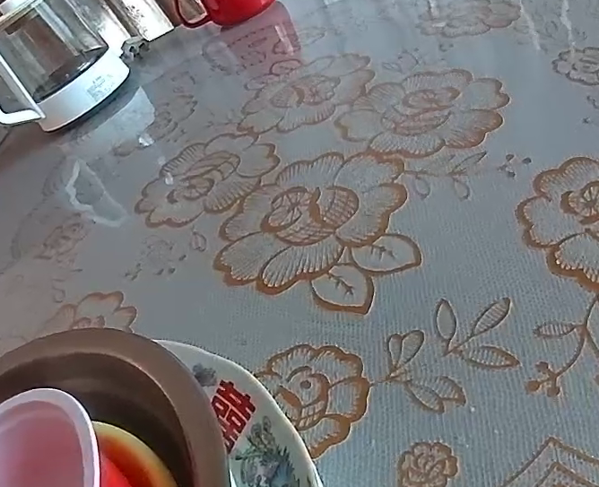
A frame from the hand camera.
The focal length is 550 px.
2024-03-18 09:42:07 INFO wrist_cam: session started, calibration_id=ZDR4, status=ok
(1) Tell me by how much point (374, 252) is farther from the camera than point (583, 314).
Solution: 67 millimeters.
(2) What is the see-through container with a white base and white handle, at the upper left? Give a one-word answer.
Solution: Pitcher
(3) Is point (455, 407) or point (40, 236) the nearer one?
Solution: Point (455, 407).
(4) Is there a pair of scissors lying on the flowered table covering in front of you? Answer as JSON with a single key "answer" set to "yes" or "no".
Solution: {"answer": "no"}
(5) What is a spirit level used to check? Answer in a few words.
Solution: Whether a surface is level
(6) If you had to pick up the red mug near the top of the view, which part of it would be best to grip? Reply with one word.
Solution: Handle
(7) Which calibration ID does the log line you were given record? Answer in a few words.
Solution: Calibration ID ZDR4
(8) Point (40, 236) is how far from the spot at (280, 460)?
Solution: 360 millimeters.
